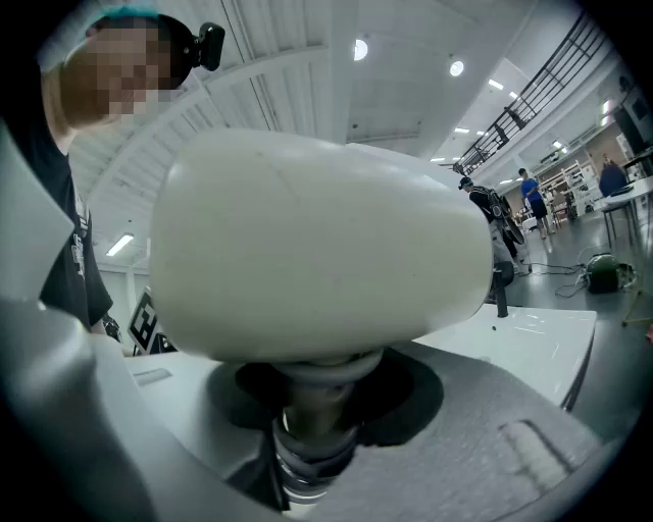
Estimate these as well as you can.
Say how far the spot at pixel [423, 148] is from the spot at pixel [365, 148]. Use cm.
They're about 408.2 cm apart.
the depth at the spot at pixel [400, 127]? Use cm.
About 455.4 cm.
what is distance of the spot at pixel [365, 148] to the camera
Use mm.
It's 3086 mm away.
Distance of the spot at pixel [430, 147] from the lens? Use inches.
190.1 in.
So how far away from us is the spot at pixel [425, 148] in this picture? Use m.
The camera is 4.931 m from the spot at pixel [425, 148].
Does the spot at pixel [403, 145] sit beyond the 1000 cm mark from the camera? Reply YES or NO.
NO.
